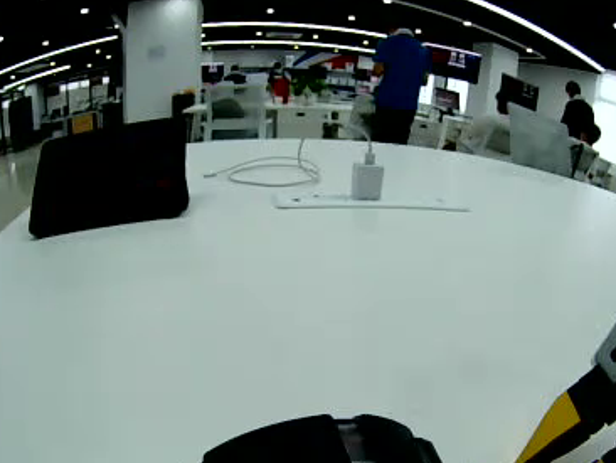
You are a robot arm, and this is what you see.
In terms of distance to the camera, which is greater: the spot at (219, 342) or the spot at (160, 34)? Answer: spot at (160, 34)
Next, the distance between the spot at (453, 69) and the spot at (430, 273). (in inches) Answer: 154.5
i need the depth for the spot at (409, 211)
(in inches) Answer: 19.2
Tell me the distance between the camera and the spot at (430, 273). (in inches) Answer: 12.8
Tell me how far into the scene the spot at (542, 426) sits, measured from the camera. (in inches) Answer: 5.0
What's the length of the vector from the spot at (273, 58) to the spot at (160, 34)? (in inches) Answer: 83.4
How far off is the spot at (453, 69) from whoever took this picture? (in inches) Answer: 136.0
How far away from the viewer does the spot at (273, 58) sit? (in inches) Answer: 231.0
